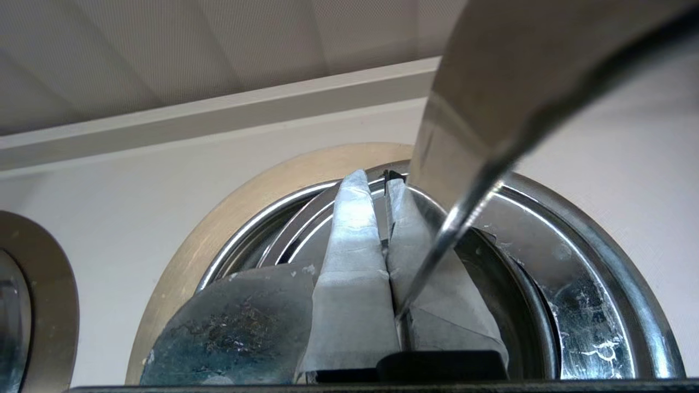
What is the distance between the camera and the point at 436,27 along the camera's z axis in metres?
0.258

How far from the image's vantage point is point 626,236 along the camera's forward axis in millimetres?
221

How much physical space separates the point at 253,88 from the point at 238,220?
11.2 cm

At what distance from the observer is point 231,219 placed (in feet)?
0.865

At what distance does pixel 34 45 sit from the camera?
24.0cm

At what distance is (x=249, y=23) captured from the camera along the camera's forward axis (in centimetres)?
24.1

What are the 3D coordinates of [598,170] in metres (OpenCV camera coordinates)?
(0.173, -0.019, 0.246)

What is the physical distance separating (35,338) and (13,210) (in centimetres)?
12.9

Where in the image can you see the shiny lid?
(590, 322)

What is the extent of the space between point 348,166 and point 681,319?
0.728ft

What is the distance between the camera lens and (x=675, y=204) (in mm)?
227

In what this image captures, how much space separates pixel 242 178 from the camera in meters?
0.283

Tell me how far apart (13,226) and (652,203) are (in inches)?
19.24

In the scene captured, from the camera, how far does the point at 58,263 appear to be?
10.68 inches

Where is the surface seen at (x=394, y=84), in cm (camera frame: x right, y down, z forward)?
(3.3, -9.0, 27.9)
